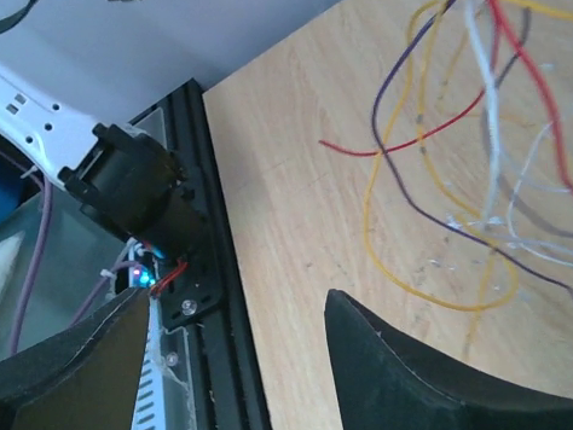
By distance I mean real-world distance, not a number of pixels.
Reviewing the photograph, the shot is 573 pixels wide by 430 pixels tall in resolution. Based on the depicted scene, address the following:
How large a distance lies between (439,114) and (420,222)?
4.59 inches

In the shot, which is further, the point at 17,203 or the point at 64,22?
the point at 17,203

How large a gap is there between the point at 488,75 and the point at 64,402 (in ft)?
1.478

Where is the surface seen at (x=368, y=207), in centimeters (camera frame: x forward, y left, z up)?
(42.1, -7.0, 0.6)

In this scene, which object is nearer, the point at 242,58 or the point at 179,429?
the point at 179,429

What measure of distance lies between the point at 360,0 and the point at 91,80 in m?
0.397

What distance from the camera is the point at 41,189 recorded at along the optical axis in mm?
751

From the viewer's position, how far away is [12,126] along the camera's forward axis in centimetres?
36.5

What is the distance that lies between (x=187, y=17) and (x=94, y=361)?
65.9cm

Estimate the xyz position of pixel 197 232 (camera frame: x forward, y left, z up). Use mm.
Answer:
(476, 90, -18)

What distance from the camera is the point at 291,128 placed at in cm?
53.8

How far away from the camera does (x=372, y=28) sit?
569mm

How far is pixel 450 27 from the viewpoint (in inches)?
19.77

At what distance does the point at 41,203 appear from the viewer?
28.72 inches

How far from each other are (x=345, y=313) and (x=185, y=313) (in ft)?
1.107

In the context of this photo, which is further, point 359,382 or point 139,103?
point 139,103

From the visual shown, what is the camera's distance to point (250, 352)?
39.3 centimetres

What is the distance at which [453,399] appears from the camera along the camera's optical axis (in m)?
0.066

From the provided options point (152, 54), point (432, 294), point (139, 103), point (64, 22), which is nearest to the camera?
point (432, 294)

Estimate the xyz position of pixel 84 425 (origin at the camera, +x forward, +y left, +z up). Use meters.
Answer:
(0.088, 0.040, -0.042)

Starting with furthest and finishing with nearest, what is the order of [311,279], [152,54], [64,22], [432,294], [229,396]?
[152,54]
[64,22]
[311,279]
[229,396]
[432,294]

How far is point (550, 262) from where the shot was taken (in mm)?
320

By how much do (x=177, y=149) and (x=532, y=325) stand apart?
1.542 feet
